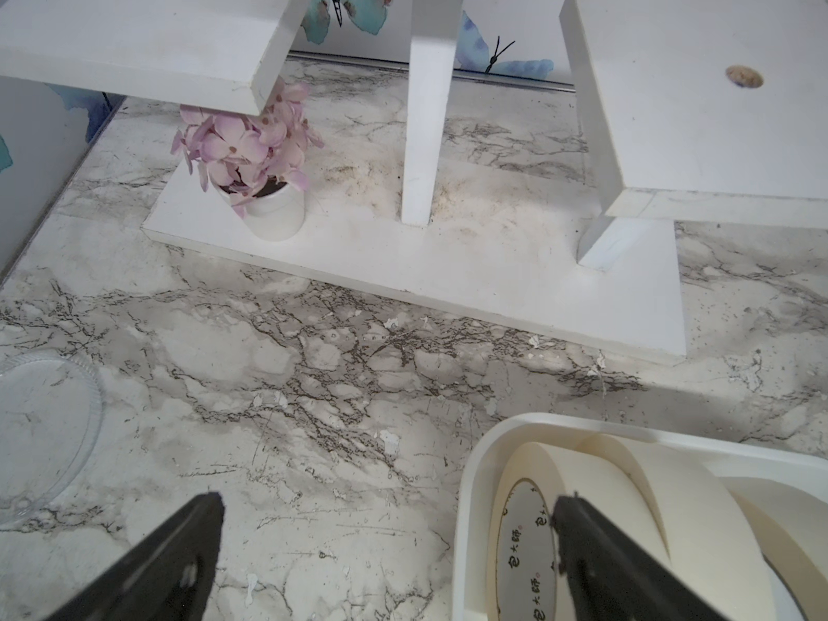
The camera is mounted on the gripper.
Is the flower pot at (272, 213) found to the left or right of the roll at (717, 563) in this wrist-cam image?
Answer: left
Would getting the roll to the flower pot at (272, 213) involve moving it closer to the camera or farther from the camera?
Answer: farther
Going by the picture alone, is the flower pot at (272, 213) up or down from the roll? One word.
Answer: up
